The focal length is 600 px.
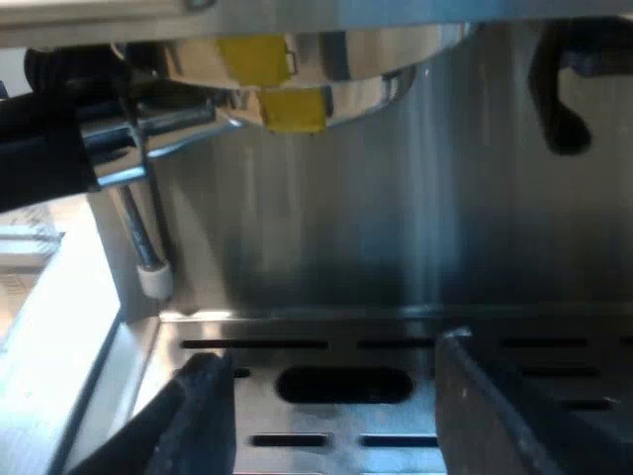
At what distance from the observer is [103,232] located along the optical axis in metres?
0.264

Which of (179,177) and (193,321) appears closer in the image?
(179,177)

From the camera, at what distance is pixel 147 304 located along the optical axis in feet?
0.937

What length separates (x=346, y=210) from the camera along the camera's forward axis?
248 mm

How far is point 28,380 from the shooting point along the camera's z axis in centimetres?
26.8

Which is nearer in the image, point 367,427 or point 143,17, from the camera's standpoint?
point 143,17

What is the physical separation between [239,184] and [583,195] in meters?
0.135

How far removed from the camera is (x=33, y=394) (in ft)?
0.857

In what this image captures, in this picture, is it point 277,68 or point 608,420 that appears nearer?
point 277,68

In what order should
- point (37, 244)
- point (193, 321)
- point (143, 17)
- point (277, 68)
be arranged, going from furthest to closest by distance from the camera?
point (37, 244) → point (193, 321) → point (277, 68) → point (143, 17)

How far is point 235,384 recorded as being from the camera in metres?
0.251

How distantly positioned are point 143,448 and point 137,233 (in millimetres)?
181

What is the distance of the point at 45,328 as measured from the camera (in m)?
0.292

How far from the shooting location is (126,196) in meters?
0.238

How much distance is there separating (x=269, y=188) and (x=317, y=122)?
0.346 ft

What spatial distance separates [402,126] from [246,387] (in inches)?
4.80

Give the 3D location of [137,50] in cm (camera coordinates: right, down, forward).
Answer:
(-3.7, -4.0, 12.2)

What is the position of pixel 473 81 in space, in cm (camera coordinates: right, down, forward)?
(5.2, -5.9, 21.5)

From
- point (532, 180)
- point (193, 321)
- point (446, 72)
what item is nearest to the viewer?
point (446, 72)

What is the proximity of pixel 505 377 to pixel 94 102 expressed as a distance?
0.107 metres

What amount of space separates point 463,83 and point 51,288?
0.229 m

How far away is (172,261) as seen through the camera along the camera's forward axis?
0.875 ft

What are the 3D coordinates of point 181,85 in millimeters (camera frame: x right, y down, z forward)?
(-35, -40, 149)
